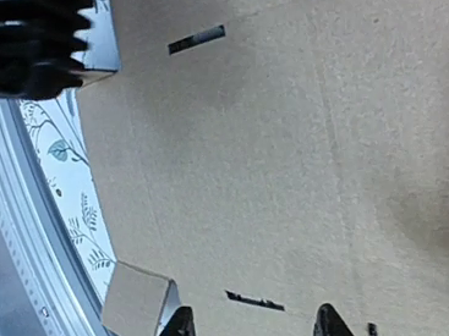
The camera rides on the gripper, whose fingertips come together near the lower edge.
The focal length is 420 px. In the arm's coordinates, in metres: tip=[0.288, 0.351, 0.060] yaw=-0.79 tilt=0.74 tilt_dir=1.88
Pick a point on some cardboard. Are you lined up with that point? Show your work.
Cardboard: pixel (403, 147)
Going straight down, the gripper lands at: (347, 250)
Gap right in the image ≈ 0.017 m
Gap up in the image ≈ 0.037 m
Image right, in the arm's axes = (cos(yaw), sin(yaw)) = (cos(-0.79), sin(-0.79)) = (0.704, -0.710)
Image up, in the arm's axes = (-sin(yaw), cos(yaw)) = (0.710, 0.704)
Move = gap right · image right + gap up · image up = 0.017 · (0.704, -0.710) + 0.037 · (0.710, 0.704) = (0.038, 0.014) m
Goal = tip + move = (0.288, 0.351) + (0.038, 0.014) = (0.326, 0.365) m
Distance to move = √(0.038² + 0.014²) = 0.040 m
Lined up (within 0.02 m)? 0.040 ≥ 0.02, so no
